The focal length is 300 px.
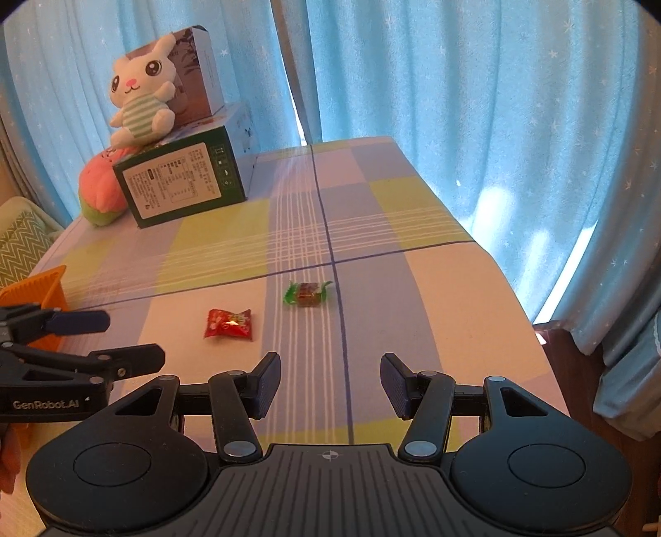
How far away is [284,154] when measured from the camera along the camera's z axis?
1.970ft

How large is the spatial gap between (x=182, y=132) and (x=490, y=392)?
0.51 metres

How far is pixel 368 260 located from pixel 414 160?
0.48 m

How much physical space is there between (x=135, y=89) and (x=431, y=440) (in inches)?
21.32

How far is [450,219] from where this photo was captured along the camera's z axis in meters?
0.36

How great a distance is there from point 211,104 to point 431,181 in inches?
21.00

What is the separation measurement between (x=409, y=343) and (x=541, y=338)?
1.12m

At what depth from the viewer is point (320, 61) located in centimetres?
55.1

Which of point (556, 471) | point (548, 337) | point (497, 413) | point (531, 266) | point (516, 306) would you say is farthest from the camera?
point (548, 337)

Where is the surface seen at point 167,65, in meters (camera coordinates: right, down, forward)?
(-0.256, -0.347, 0.344)

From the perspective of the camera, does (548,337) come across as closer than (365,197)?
No

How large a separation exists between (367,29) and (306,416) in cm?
70.5

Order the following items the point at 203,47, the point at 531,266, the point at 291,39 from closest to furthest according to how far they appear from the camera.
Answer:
the point at 203,47 < the point at 291,39 < the point at 531,266

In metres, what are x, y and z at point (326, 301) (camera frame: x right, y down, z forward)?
(-0.003, 0.015, 0.297)

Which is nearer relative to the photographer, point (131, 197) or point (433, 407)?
point (433, 407)

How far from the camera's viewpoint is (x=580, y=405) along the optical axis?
815mm

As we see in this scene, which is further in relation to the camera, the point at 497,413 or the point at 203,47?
the point at 203,47

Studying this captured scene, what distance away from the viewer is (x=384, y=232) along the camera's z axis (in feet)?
1.18

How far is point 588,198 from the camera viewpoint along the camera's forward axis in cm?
55.9

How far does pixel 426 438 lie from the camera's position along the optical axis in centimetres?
6.0

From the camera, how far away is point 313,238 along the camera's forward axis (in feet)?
1.21

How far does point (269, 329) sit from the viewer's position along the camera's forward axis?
0.923 ft

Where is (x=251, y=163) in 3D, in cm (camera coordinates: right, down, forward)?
(-14.5, -22.9, 53.3)
